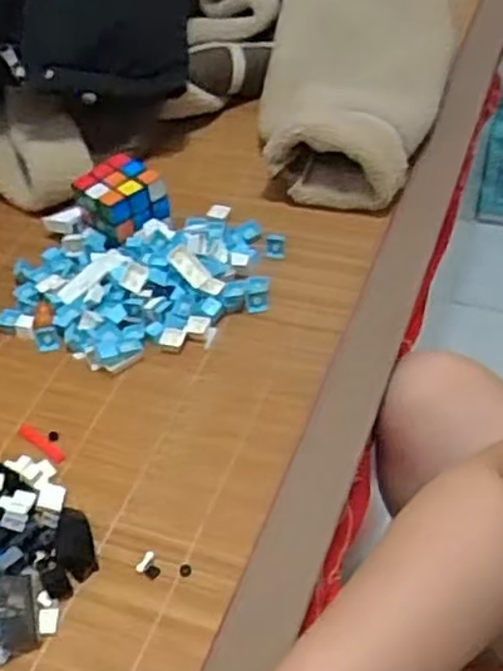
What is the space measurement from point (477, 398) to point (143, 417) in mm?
258

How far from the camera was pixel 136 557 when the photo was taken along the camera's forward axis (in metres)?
0.498

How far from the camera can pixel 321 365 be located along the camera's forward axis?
1.970 feet

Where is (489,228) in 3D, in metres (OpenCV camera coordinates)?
(0.443, -0.195, 1.438)

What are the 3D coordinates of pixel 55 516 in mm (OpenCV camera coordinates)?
(-133, 124, 518)

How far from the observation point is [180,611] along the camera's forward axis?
469 millimetres

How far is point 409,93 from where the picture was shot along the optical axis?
0.815 m

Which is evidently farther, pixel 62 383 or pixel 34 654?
pixel 62 383

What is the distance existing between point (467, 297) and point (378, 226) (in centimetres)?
65.3

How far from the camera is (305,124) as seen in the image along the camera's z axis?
710 mm

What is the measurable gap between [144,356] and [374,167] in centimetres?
27.5

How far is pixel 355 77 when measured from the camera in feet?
2.716

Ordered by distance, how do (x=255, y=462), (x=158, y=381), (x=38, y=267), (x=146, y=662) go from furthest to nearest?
1. (x=38, y=267)
2. (x=158, y=381)
3. (x=255, y=462)
4. (x=146, y=662)

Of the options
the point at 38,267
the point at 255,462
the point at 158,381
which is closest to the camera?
the point at 255,462

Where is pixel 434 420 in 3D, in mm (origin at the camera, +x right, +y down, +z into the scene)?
(142, 66, 586)

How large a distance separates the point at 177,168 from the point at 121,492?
15.26 inches

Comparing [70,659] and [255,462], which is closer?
[70,659]

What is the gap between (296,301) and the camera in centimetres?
66.0

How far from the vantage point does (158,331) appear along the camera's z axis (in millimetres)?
634

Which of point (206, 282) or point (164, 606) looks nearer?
point (164, 606)

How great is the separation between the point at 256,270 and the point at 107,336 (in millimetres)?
144

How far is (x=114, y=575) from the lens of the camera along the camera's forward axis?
49.0 centimetres

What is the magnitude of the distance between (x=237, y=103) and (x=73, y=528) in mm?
548
